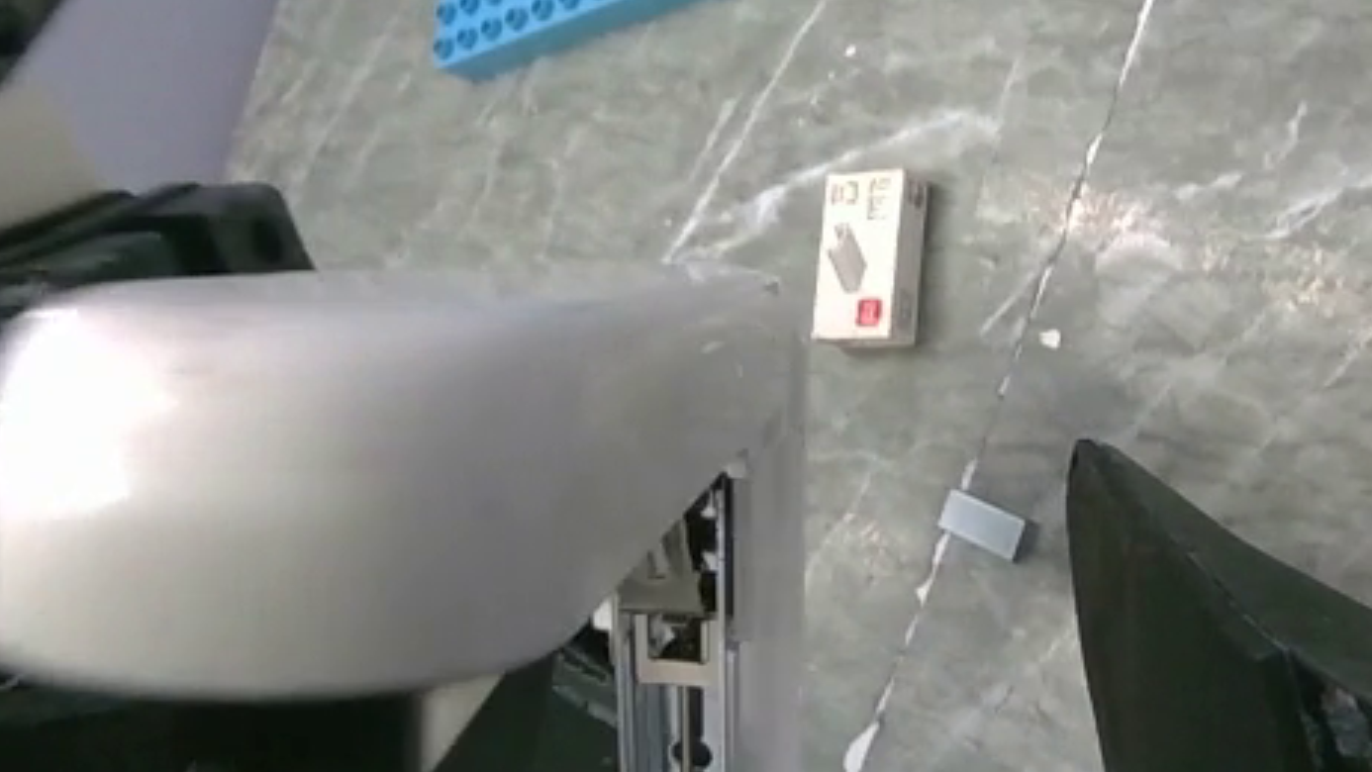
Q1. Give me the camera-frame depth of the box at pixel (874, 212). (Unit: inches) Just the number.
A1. 14.2

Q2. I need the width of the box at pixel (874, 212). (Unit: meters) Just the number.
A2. 0.032

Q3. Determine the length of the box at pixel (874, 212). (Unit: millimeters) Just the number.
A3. 54

